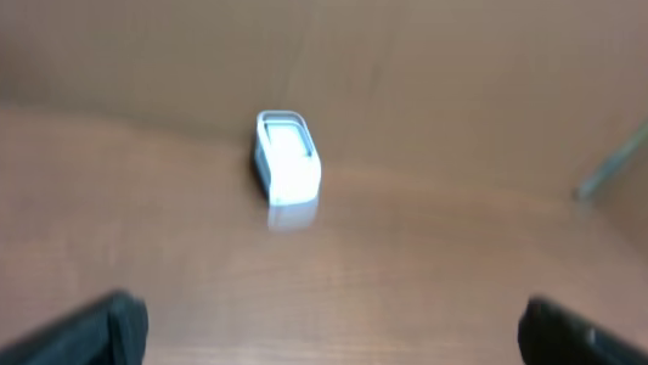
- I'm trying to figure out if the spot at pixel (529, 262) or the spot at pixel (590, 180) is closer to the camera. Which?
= spot at pixel (529, 262)
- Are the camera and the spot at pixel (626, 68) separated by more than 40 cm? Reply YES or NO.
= YES
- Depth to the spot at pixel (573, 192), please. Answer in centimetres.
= 97.0
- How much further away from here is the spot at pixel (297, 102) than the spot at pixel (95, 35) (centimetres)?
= 12.0
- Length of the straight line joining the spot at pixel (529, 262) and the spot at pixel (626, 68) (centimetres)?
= 42.6
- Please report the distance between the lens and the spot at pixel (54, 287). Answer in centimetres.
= 43.1
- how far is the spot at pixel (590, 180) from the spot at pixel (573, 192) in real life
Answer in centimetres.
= 4.8
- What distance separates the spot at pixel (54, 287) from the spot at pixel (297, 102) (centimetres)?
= 42.9
